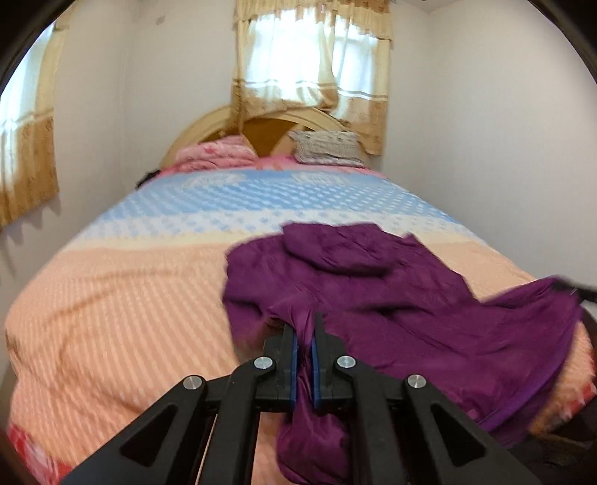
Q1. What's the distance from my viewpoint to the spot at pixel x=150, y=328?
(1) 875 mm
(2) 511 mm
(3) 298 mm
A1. 3

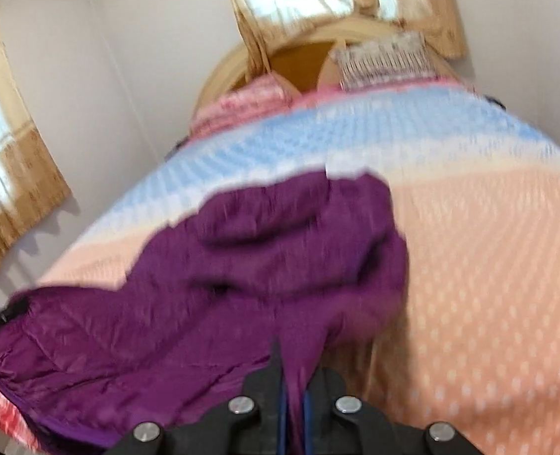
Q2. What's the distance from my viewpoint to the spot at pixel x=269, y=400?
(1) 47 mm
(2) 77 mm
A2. 2

